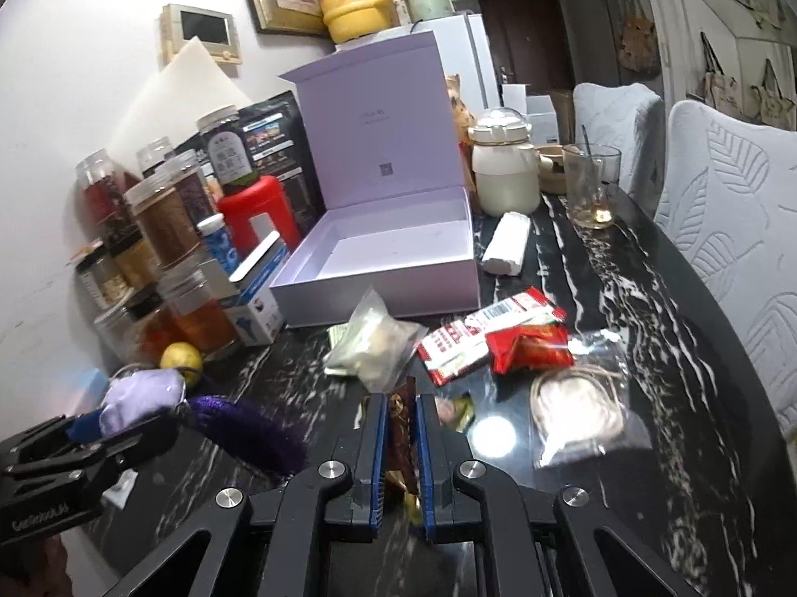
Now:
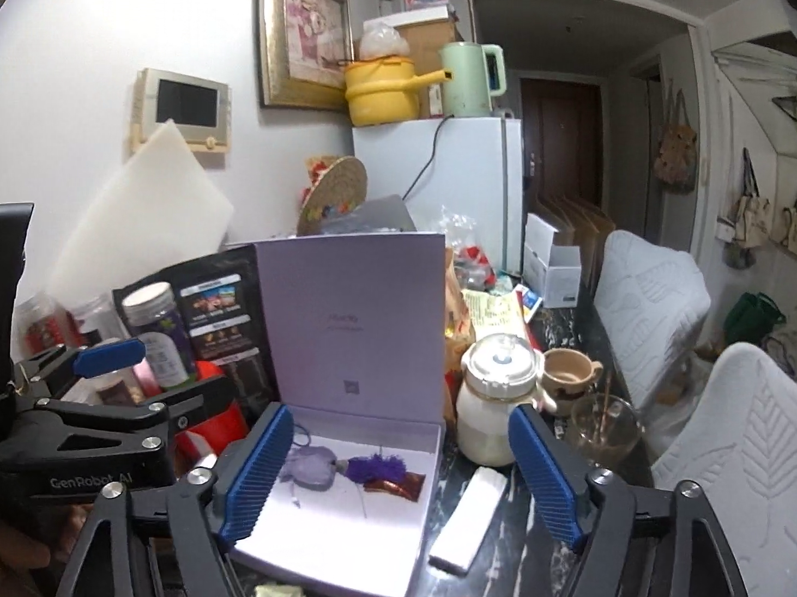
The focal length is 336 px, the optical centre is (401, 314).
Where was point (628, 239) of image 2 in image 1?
[591, 88]
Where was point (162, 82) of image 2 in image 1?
[182, 13]
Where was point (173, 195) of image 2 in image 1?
[204, 90]
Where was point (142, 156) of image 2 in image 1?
[176, 62]
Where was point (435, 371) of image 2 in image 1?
[450, 138]
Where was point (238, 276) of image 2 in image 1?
[280, 114]
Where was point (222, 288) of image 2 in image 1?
[267, 125]
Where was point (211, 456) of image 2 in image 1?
[274, 232]
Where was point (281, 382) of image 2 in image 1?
[323, 189]
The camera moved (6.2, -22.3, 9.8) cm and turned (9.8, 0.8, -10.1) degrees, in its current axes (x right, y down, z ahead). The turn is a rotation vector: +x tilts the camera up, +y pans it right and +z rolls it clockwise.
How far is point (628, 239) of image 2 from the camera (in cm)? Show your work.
Same point in image 1: (591, 88)
Lens distortion: too large to triangulate
Depth by eye ~ 65.2 cm
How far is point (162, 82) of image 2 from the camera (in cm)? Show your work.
Same point in image 1: (182, 13)
Lens distortion: too large to triangulate
Depth by eye ~ 35.1 cm
